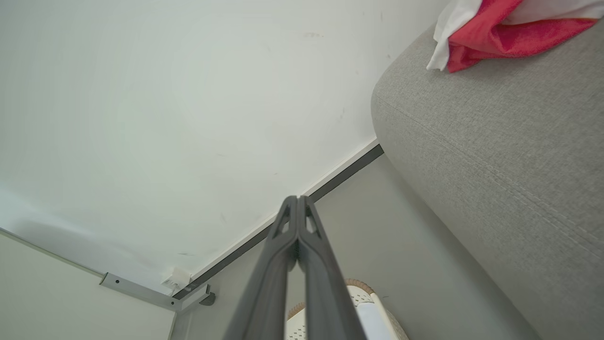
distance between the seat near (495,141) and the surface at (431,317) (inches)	15
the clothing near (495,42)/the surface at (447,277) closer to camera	clothing near (495,42)
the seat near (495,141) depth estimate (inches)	8
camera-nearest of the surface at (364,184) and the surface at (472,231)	surface at (472,231)
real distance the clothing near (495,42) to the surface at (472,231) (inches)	7
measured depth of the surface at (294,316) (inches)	19
